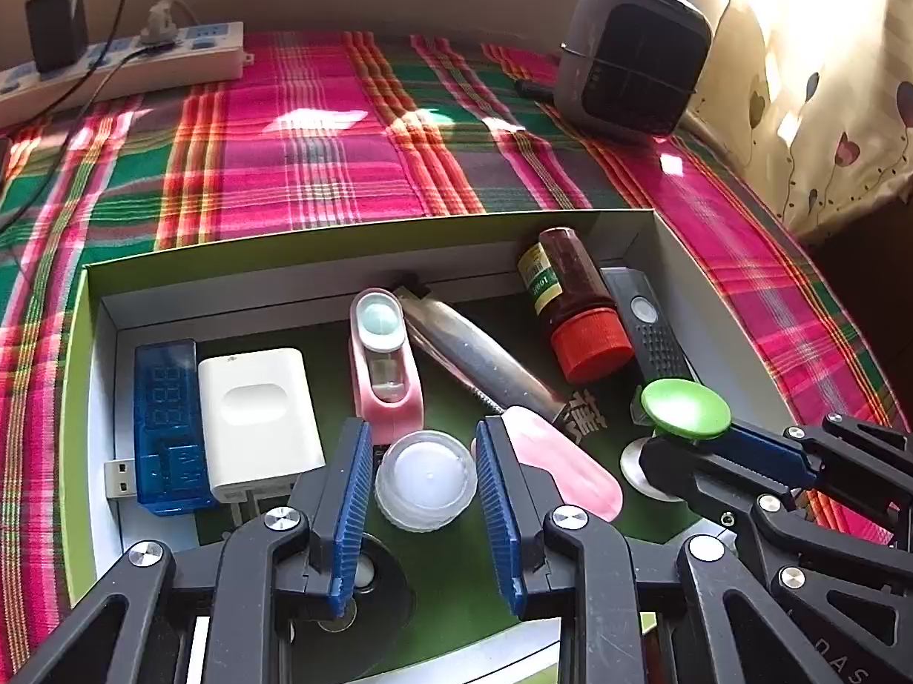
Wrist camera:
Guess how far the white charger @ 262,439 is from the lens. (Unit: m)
It's 0.113m away.
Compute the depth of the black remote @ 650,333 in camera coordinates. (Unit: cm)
Close to 16.2cm.
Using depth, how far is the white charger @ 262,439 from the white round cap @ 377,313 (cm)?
It comes to 5.4cm.
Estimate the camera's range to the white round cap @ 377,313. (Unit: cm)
The depth is 14.4cm.
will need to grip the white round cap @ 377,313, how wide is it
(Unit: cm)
Something like 1.5cm.
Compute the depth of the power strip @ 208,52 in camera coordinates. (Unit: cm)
Around 25.5cm.
